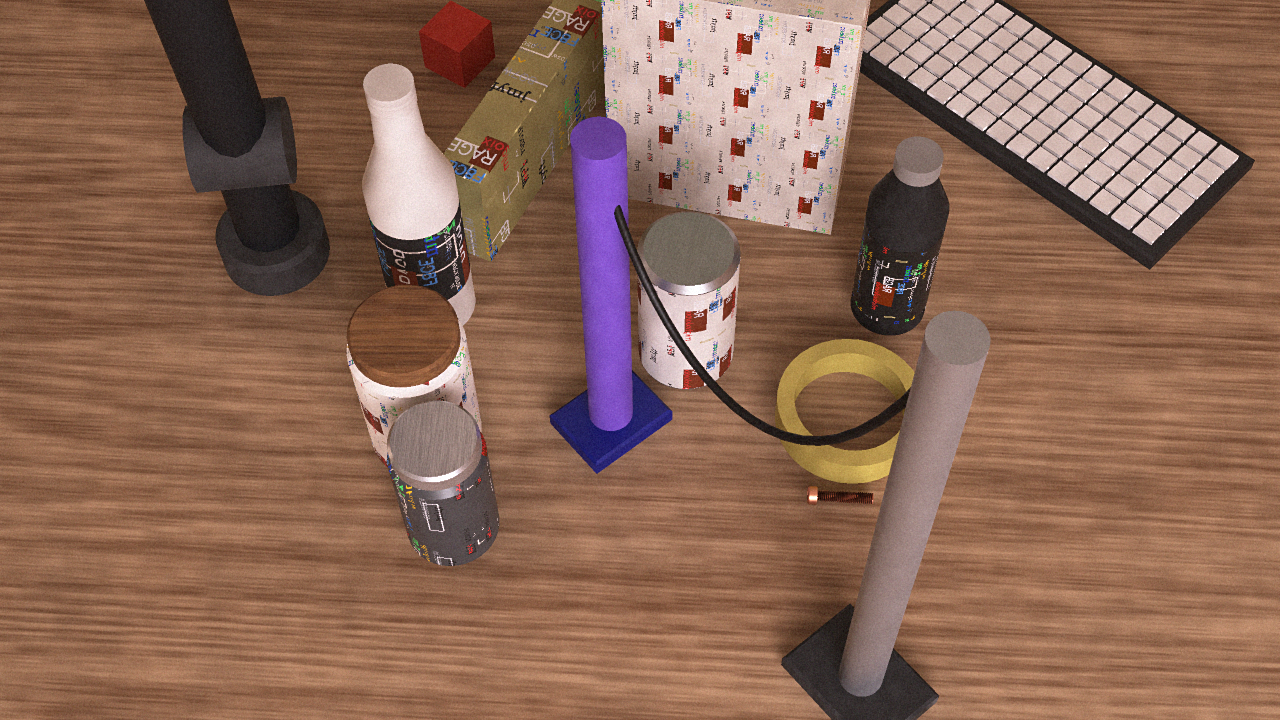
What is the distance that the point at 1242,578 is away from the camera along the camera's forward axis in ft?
3.408

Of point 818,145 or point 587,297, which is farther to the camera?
point 818,145

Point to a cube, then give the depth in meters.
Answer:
[457, 44], 1.238 meters

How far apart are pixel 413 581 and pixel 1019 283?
47.7 centimetres

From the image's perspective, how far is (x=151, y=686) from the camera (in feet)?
3.300

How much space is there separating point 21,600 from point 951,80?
0.762 meters

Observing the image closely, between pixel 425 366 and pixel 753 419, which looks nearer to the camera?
pixel 753 419

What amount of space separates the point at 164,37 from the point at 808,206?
1.513ft

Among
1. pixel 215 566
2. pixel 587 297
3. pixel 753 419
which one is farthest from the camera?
pixel 215 566

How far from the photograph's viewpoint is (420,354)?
98.0cm

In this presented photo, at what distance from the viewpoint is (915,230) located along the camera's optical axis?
1.040 metres

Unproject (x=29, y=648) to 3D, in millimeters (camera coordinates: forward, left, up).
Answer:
(1020, 384, -181)

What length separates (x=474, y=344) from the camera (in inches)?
44.86

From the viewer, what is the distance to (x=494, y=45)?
1.291 m

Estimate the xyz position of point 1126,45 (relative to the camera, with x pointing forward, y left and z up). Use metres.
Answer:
(1.286, -0.385, 0.249)

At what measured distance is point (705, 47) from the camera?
1.053 metres

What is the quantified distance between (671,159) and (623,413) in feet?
0.659

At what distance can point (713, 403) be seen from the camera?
1.112 m
